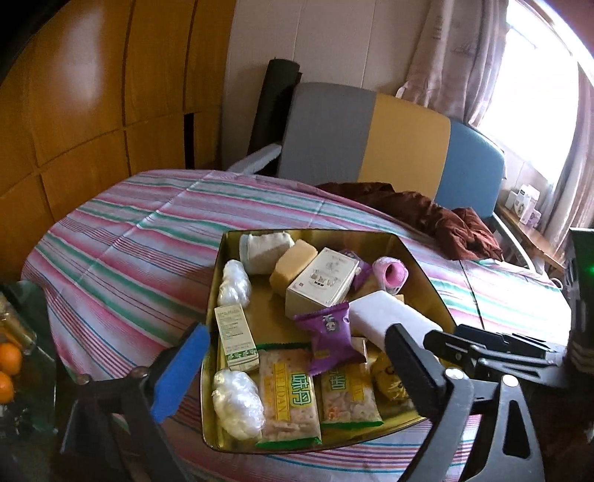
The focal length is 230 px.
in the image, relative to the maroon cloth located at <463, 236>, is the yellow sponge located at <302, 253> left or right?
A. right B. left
B. left
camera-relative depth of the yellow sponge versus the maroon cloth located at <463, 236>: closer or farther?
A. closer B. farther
A. closer
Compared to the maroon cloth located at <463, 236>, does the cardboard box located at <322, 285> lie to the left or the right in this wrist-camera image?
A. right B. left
B. left
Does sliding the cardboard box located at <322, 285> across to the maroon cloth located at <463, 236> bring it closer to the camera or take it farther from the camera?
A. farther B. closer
A. farther
